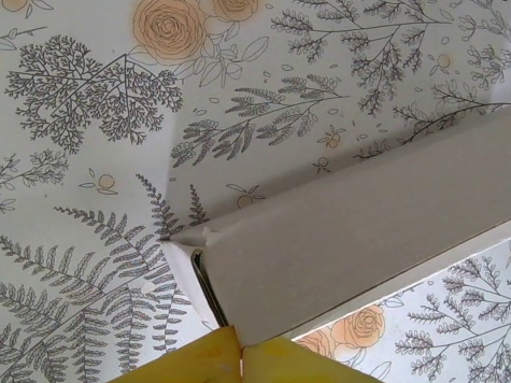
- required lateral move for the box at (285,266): right
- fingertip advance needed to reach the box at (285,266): 1.0 inches
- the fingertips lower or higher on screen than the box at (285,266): lower
